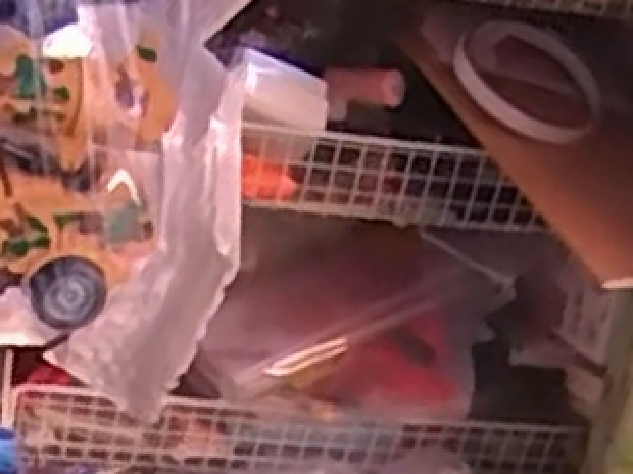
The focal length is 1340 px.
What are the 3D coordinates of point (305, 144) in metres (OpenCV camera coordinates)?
(-0.006, -0.046, 0.664)

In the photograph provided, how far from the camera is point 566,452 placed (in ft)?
2.510

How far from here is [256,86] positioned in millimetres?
653

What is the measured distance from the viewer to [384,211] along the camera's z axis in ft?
2.272

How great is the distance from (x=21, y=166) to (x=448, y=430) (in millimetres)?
315

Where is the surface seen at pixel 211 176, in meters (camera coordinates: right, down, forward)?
(-0.046, -0.026, 0.589)

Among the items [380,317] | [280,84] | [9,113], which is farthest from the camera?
[380,317]

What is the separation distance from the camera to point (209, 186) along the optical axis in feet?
1.942

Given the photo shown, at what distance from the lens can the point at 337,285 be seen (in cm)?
75.5

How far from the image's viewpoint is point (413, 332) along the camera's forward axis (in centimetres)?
73.5

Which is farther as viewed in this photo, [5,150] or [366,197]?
[366,197]

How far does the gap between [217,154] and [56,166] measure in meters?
0.088

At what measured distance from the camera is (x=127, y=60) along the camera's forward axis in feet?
1.658

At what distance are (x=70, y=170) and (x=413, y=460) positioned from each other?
0.983 feet

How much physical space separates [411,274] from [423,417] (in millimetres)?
82

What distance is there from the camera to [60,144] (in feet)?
1.673

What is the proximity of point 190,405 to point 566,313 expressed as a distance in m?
0.215

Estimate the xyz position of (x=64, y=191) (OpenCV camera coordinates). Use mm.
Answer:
(-97, -18, 516)

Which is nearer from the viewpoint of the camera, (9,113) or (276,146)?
(9,113)

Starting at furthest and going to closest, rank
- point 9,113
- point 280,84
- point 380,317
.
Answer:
point 380,317 > point 280,84 > point 9,113

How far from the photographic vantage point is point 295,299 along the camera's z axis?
2.491ft

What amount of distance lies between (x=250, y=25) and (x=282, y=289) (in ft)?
0.490
